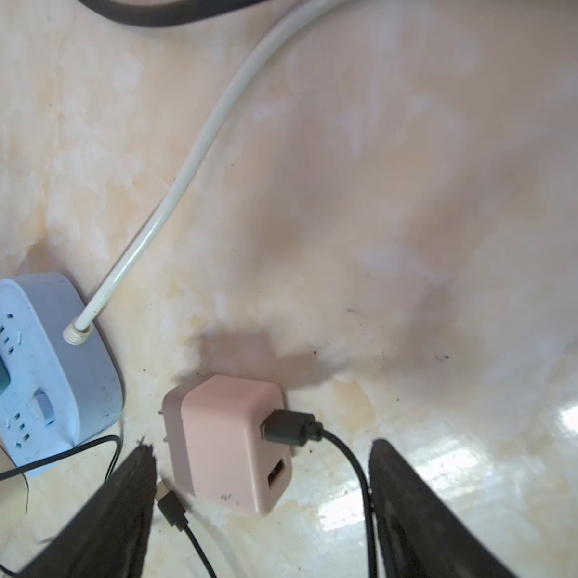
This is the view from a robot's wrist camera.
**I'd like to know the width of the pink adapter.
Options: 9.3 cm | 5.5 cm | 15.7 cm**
5.5 cm

